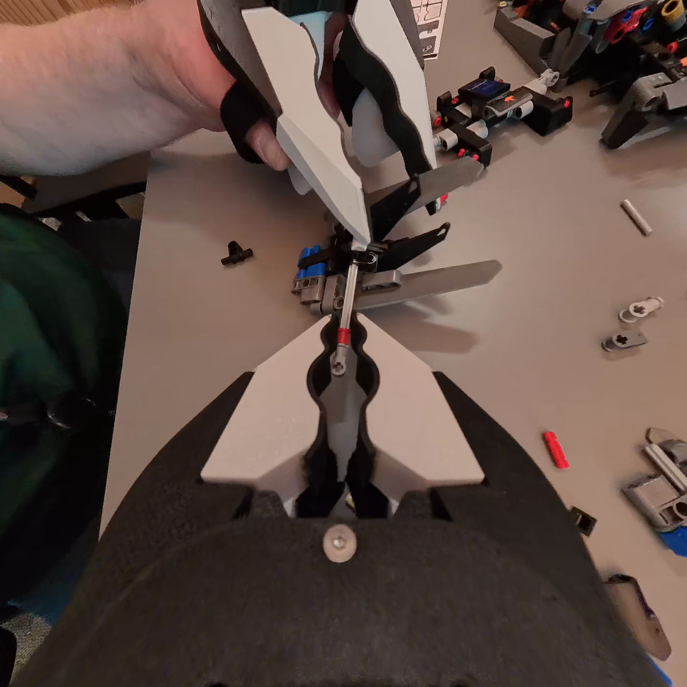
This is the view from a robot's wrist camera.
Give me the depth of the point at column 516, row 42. 222 millimeters.
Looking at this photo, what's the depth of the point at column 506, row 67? 221 millimeters.
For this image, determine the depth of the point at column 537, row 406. 140 millimeters.
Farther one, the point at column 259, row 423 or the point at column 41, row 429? The point at column 41, row 429.
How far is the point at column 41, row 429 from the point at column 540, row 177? 349 millimeters.
